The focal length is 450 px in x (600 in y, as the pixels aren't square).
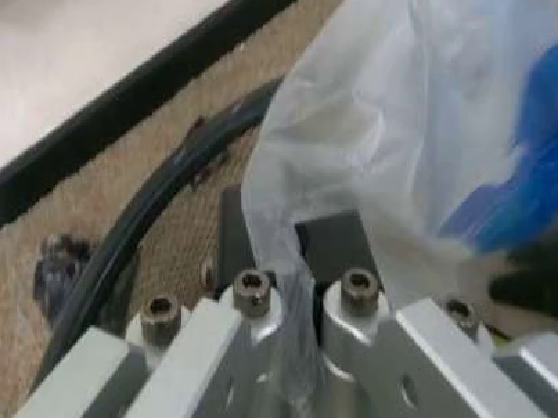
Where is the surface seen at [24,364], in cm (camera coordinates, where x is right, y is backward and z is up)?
(-22.8, -38.8, -10.5)

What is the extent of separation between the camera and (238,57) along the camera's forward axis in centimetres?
51.2

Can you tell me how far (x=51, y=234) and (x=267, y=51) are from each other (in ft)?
0.917

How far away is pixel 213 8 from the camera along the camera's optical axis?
0.470 metres

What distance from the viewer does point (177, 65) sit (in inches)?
18.51

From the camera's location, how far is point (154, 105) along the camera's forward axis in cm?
47.5

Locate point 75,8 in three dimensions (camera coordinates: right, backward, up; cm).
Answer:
(-17.2, -35.9, 12.7)

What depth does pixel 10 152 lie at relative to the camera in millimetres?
395

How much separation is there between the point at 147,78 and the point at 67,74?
0.273 feet

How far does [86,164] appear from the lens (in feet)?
1.498

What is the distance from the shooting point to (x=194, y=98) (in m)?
0.491

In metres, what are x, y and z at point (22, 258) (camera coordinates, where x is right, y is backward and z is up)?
(-0.252, -0.423, -0.037)

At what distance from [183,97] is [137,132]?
0.192 ft

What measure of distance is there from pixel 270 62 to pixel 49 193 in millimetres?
265

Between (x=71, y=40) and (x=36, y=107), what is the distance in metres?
0.058

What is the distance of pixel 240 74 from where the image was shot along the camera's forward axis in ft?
1.659

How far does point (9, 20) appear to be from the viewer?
1.063 ft
